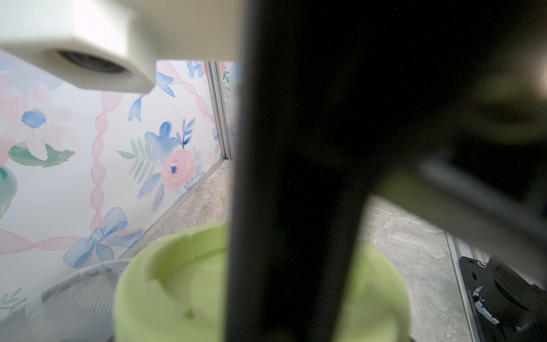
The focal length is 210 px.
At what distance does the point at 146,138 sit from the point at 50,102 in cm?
19.6

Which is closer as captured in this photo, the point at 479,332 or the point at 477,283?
the point at 479,332

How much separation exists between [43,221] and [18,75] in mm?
237

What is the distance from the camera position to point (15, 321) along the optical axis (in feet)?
0.48

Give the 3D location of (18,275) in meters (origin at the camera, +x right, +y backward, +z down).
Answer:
(-0.454, -0.337, 0.173)

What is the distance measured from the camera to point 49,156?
0.36 meters

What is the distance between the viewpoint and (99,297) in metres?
0.19

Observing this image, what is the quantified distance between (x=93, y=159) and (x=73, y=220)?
12.4 cm

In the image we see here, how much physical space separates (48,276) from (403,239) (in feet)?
2.54

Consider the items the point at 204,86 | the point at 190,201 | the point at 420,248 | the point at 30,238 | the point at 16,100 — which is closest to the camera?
the point at 16,100

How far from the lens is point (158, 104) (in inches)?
21.56

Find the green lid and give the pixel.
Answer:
(171, 296)

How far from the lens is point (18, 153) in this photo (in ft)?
1.05

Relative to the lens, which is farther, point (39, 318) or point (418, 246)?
point (418, 246)

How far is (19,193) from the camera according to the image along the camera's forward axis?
0.33 m

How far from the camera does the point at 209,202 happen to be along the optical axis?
0.64m

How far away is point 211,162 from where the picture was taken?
0.80 metres

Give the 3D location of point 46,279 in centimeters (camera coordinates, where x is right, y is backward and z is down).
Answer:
(-44.2, -37.4, 19.8)
